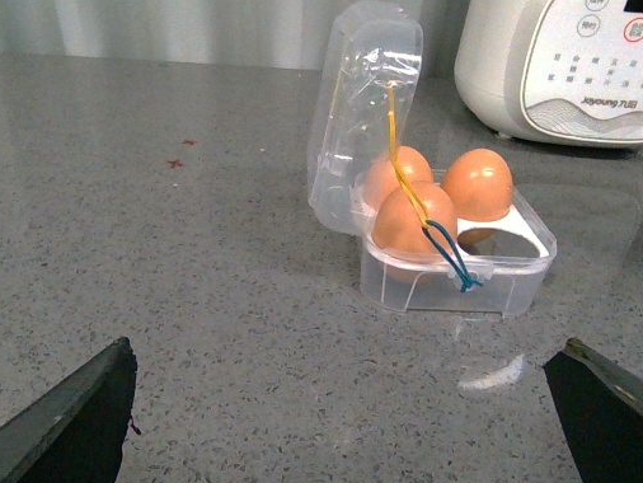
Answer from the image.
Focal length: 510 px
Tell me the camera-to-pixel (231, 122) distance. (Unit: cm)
49.3 cm
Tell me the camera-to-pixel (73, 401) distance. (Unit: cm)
7.6 cm
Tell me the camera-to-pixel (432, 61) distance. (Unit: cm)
69.8 cm
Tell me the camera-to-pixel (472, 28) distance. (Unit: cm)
50.8 cm
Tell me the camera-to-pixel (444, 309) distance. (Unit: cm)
26.4 cm
